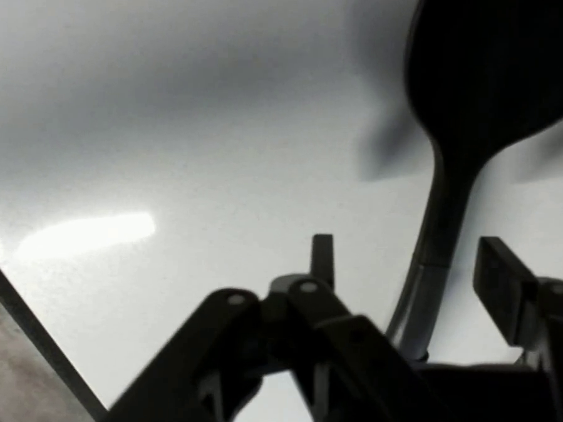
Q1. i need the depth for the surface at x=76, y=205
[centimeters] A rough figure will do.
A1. 20 centimeters

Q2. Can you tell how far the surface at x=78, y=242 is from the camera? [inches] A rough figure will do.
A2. 8 inches

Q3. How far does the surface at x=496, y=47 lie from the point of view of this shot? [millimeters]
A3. 126 millimeters

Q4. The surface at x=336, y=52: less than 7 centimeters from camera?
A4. no

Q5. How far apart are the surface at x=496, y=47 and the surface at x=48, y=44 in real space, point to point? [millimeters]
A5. 141 millimeters

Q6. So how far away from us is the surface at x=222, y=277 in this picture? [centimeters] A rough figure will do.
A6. 22 centimeters

